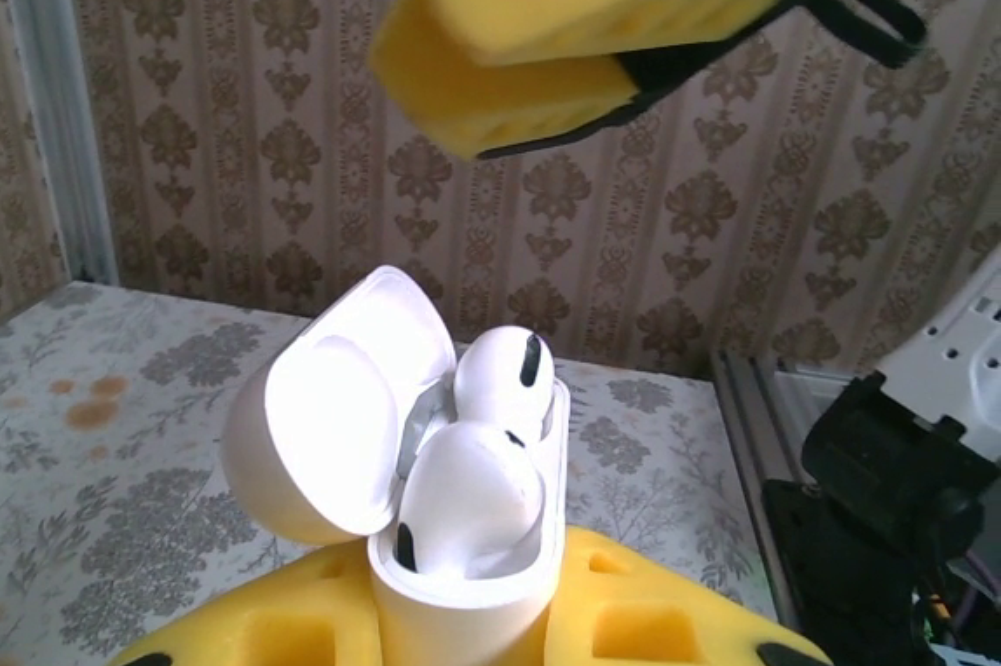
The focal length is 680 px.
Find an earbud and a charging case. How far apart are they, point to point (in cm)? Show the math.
Earbud: pixel (471, 501), depth: about 7.0 cm
Charging case: pixel (328, 426), depth: about 7.2 cm
Offset across the image: about 1.7 cm
Depth offset = 7.2 - 7.0 = 0.2 cm
Total distance = sqrt(offset across the image^2 + depth offset^2) = sqrt(1.7^2 + 0.2^2) = 1.7 cm
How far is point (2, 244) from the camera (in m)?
0.707
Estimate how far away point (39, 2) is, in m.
0.674
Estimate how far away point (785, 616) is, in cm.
42.7
